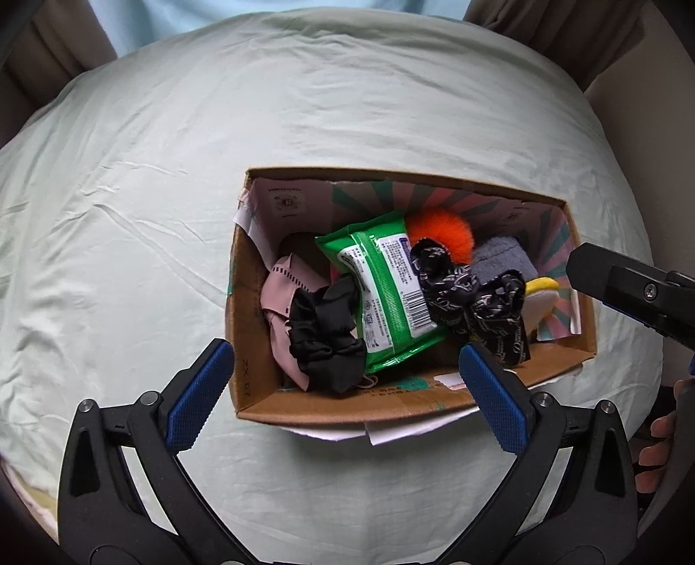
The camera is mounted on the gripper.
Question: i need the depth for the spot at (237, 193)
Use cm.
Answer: 27.3 centimetres, roughly.

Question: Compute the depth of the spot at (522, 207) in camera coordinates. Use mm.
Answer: 219 millimetres from the camera.

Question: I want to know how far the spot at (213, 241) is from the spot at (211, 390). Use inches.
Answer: Roughly 8.2 inches in a straight line.

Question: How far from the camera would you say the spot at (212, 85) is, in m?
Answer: Roughly 0.317 metres from the viewpoint.

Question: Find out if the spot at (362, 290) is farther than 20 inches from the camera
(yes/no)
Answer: no

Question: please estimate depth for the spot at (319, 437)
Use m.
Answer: I'd say 0.142 metres.

